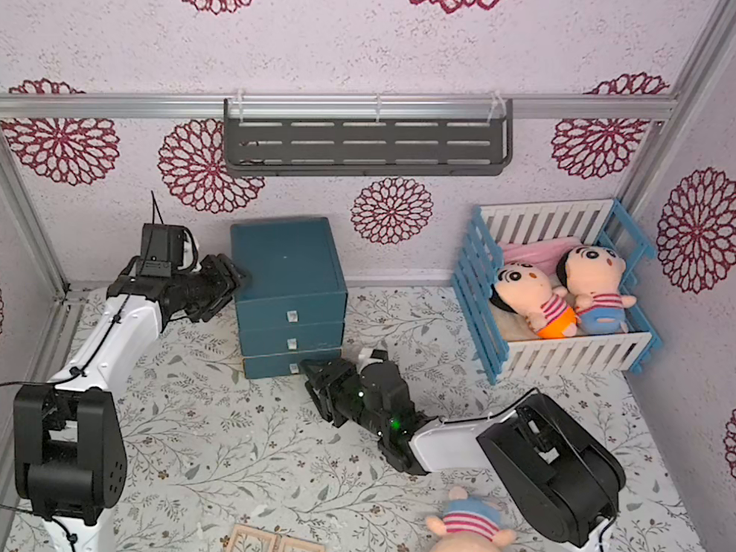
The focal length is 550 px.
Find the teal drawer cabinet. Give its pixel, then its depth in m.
(293, 304), 0.939 m
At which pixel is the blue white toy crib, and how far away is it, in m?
(606, 222), 1.140 m
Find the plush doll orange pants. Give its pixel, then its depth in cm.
(562, 324), 103.6 cm
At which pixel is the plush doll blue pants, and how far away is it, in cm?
(592, 274), 103.9 cm
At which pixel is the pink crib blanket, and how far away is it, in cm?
(547, 252), 114.0 cm
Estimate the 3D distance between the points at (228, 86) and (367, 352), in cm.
51.2
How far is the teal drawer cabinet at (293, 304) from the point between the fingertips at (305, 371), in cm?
12.0
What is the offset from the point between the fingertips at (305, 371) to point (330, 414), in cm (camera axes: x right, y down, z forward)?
4.0, 6.6, -6.5
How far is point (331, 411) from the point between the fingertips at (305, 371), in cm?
10.2
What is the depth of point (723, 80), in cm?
88.7
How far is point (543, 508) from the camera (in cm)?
54.2
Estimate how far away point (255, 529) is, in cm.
88.8
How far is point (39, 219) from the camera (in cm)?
114.0
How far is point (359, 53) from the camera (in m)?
0.90
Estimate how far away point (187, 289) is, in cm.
81.0
